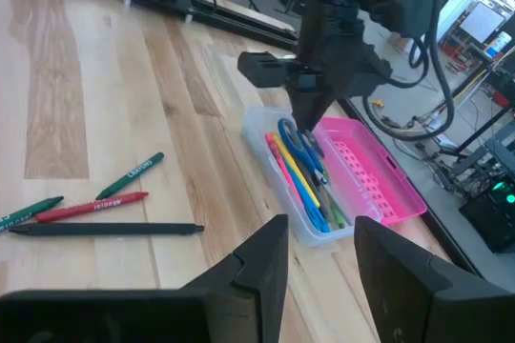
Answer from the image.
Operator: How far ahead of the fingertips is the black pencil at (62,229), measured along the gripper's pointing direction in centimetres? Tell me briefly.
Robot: About 11.4 cm.
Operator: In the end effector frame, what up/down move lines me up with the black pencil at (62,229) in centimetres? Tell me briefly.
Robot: About 7.0 cm down.
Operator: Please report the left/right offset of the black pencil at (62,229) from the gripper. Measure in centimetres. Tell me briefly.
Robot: Approximately 19.2 cm left.
